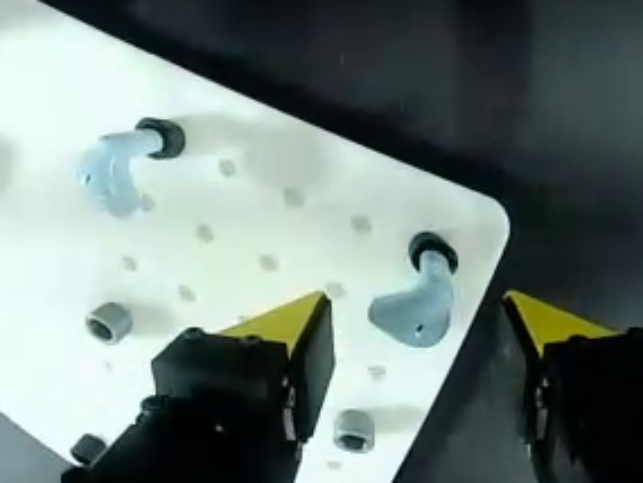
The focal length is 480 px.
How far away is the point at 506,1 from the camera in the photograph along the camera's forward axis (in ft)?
0.401

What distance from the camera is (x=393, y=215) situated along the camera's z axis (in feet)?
0.428

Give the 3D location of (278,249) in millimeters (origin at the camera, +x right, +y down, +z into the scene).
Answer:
(-12, 2, 135)

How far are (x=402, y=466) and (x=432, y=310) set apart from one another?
3.35 inches

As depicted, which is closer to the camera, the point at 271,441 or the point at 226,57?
the point at 271,441

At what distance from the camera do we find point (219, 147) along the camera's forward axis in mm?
131

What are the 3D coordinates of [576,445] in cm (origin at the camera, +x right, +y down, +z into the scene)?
(3.8, 3.6, 6.5)

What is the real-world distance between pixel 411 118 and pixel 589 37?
64mm

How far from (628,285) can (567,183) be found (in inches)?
1.72

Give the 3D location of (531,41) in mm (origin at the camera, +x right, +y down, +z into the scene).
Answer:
(62, -59, 124)

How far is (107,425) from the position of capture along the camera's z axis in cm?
15.5

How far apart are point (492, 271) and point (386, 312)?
0.048 meters

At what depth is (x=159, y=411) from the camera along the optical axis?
0.267 feet

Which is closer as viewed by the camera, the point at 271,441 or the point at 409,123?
the point at 271,441

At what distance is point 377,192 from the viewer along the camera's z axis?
13.0 cm

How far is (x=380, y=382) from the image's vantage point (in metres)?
0.142

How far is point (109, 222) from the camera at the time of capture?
139 mm

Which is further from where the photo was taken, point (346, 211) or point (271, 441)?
point (346, 211)

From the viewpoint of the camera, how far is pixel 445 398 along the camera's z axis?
148 mm

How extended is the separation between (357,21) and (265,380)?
4.00 inches

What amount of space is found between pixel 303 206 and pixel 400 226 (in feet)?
0.089
